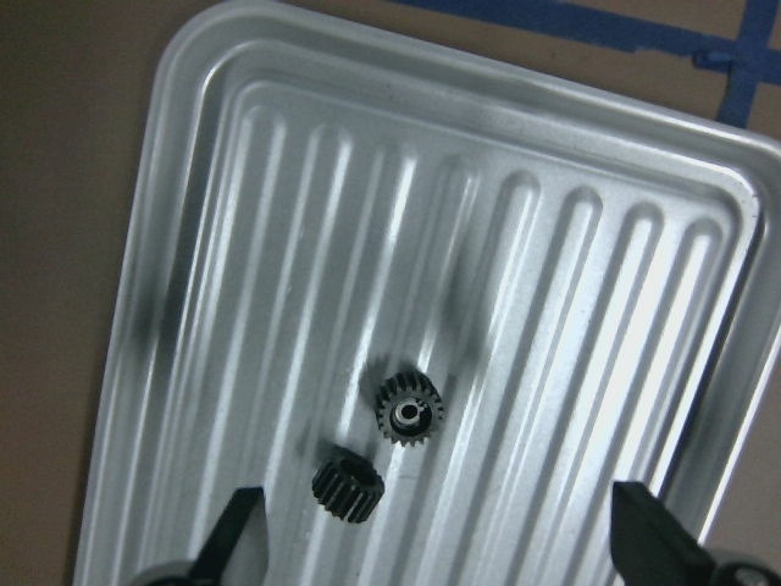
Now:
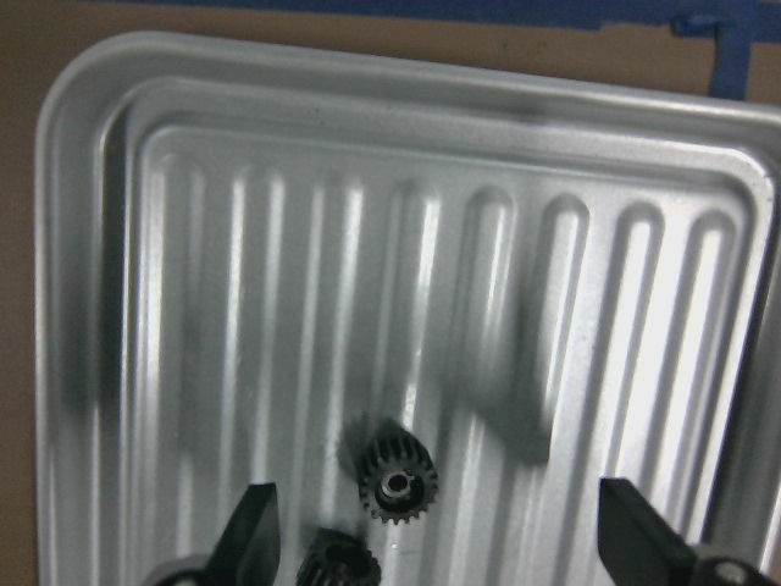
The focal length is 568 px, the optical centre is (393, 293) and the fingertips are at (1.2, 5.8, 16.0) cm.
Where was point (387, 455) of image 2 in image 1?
[404, 385]
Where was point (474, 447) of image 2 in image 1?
[476, 392]
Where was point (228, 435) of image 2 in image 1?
[270, 353]
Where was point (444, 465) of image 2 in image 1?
[449, 404]
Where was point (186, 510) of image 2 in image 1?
[222, 413]
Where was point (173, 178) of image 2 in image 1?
[260, 126]
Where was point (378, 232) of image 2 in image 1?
[424, 196]
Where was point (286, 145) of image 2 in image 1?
[358, 111]
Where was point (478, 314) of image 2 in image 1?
[497, 278]
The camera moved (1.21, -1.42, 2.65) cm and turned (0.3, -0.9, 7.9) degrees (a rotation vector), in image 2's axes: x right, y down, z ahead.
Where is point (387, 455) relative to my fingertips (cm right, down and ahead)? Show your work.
Same point in image 1: (404, 385)
Lens distortion: small
Corrected for the turn = (404, 385) rotated by (-0.3, 0.9, -7.9) degrees = (426, 385)
Disparity in y = 385 - 455 = -70 px
Pixels from centre = 385 - 293 = 92 px
Depth = (focal length × move down - pixels from centre × move ahead) / disparity = (568 × (-1.42) - 92 × 2.65) / (-70) = (-806.56 - 243.8) / (-70) = -1050.36 / (-70) = 15.0 cm
Right of the camera = (x - centre x) × depth / focal length = (387 - 393) × 15.0 / 568 = -0.2 cm
Down from the camera = (y - centre y) × depth / focal length = (455 - 293) × 15.0 / 568 = 4.3 cm
Offset = (right, down, depth) - fingertips = (-0.2, 4.3, 15.0) - (1.2, 5.8, 16.0) = (-1.4, -1.5, -1.0) cm
Between the fingers? maybe
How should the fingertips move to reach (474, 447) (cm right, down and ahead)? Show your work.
Same point in image 1: (476, 392)
Lens distortion: small
Corrected for the turn = (476, 392) rotated by (-0.3, 0.9, -7.9) degrees = (498, 382)
Disparity in y = 382 - 447 = -65 px
Pixels from centre = 382 - 293 = 89 px
Depth = (focal length × move down - pixels from centre × move ahead) / disparity = (568 × (-1.42) - 89 × 2.65) / (-65) = (-806.56 - 235.85) / (-65) = -1042.41 / (-65) = 16.0 cm
Right of the camera = (x - centre x) × depth / focal length = (474 - 393) × 16.0 / 568 = 2.3 cm
Down from the camera = (y - centre y) × depth / focal length = (447 - 293) × 16.0 / 568 = 4.3 cm
Offset = (right, down, depth) - fingertips = (2.3, 4.3, 16.0) - (1.2, 5.8, 16.0) = (1.1, -1.5, 0.0) cm
Between the fingers? maybe
